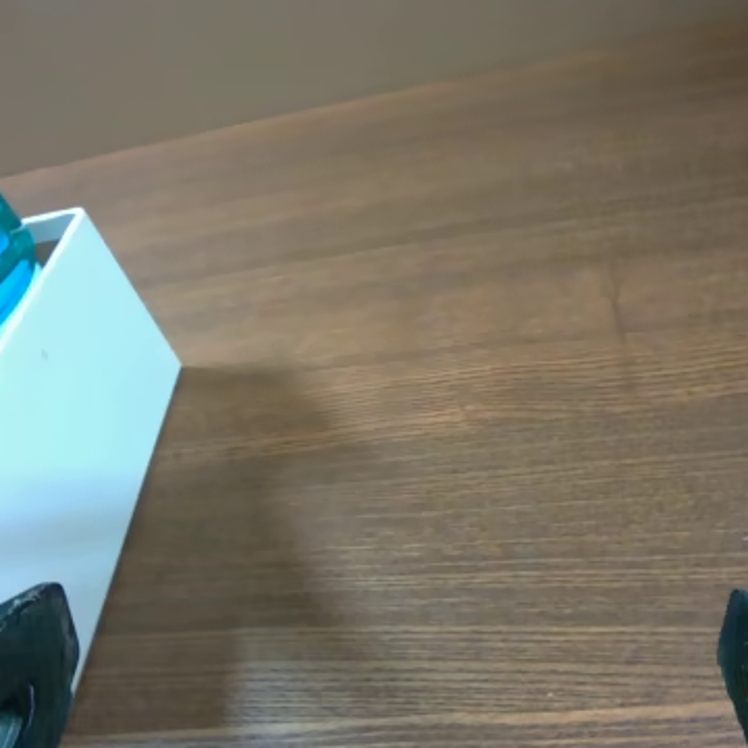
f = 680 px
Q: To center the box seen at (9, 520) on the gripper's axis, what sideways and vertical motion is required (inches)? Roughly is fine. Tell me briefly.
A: Shift 5 in left and 3 in down.
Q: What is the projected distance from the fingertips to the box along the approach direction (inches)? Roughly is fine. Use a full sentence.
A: Depth-wise, along the approach, the box lies in front of the fingers by 4 in.
